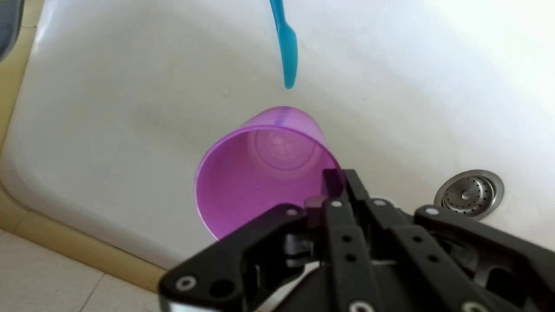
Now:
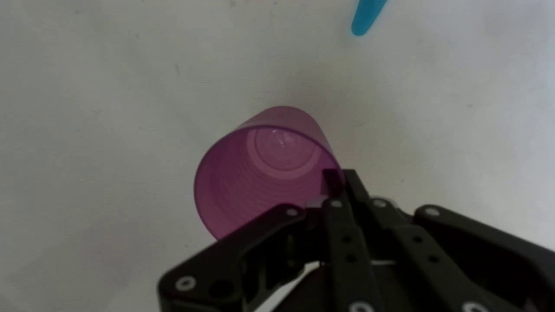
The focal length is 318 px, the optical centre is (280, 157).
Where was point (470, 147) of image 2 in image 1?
[374, 120]
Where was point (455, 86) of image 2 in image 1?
[351, 94]
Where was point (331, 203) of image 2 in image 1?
on the gripper
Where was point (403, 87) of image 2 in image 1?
[324, 104]
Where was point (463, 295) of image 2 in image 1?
on the gripper
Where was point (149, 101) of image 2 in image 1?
[200, 155]
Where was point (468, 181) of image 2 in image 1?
[382, 137]
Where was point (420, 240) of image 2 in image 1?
on the gripper
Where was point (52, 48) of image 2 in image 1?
[146, 147]
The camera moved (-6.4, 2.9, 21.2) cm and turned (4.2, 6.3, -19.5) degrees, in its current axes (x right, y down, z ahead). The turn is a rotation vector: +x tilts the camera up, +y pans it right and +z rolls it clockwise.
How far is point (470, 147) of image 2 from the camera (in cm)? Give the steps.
Same point in image 1: (374, 120)
Lens distortion: small
Corrected for the turn = (374, 120) rotated by (-4.2, -6.3, 19.5) degrees = (340, 170)
Shift in x = 340 − 470 = -130 px
Pixels from centre = 340 − 280 = 60 px
Depth = (focal length × move right − pixels from centre × move ahead) ÷ shift = (318 × (-6.4) − 60 × 21.2) ÷ (-130) = (-2035.2 − 1272) ÷ (-130) = -3307.2 ÷ (-130) = 25.4 cm
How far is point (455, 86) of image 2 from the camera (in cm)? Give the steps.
Same point in image 1: (351, 94)
Lens distortion: small
Corrected for the turn = (351, 94) rotated by (-4.2, -6.3, 19.5) degrees = (328, 139)
Shift in x = 328 − 455 = -127 px
Pixels from centre = 328 − 280 = 48 px
Depth = (focal length × move right − pixels from centre × move ahead) ÷ shift = (318 × (-6.4) − 48 × 21.2) ÷ (-127) = (-2035.2 − 1017.6) ÷ (-127) = -3052.8 ÷ (-127) = 24.0 cm
